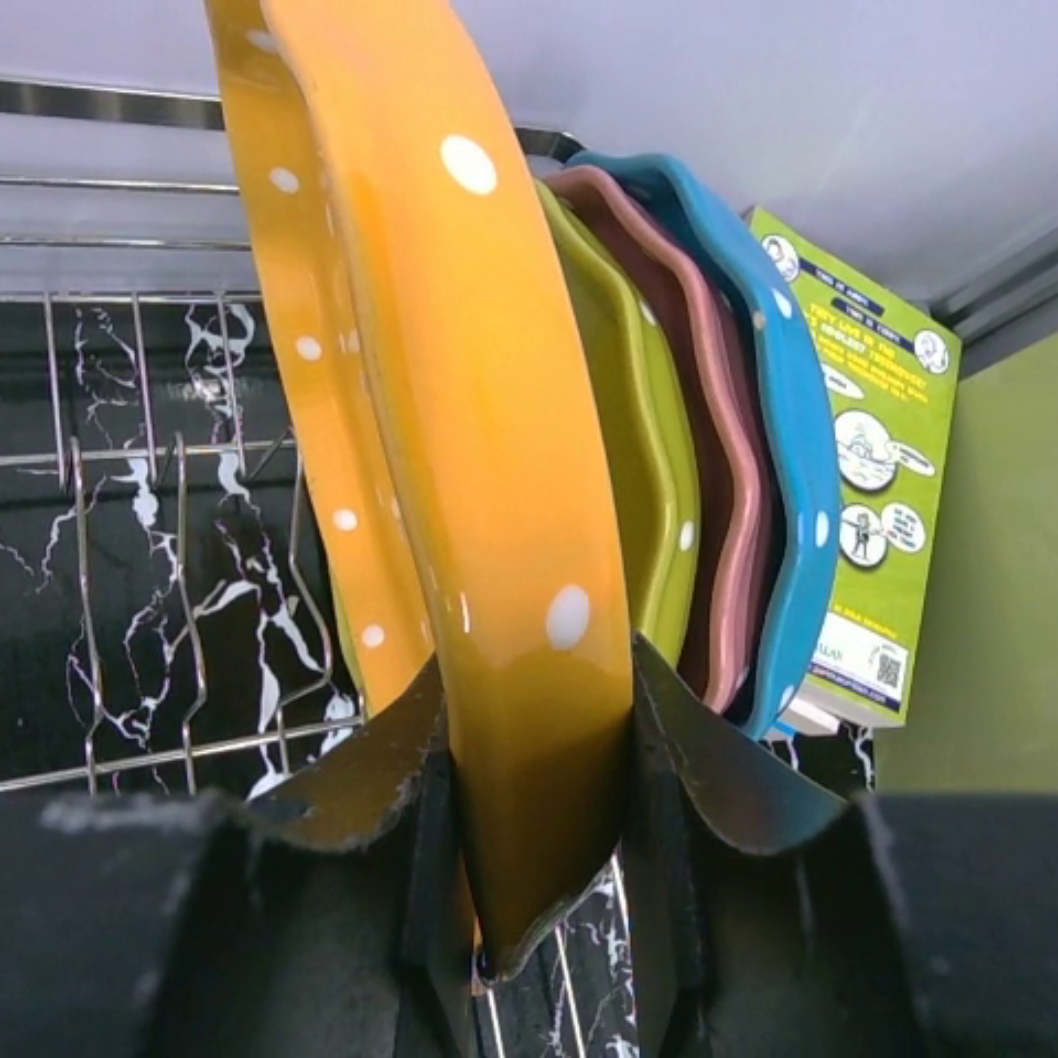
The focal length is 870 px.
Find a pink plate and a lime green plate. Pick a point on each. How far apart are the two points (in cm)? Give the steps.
Pink plate: pixel (724, 419), depth ≈ 19.1 cm
Lime green plate: pixel (646, 441), depth ≈ 18.7 cm
Difference in the image plane ≈ 1.8 cm
Depth difference = 19.1 - 18.7 = 0.4 cm
Total distance = √(difference in the image plane² + depth difference²) = √(1.8² + 0.4²) = 1.8 cm
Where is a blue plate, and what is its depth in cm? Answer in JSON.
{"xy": [810, 441], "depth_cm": 19.2}
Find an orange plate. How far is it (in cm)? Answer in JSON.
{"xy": [444, 441], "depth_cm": 9.1}
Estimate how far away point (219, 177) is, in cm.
28.8
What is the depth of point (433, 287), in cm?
9.0
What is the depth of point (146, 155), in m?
0.27
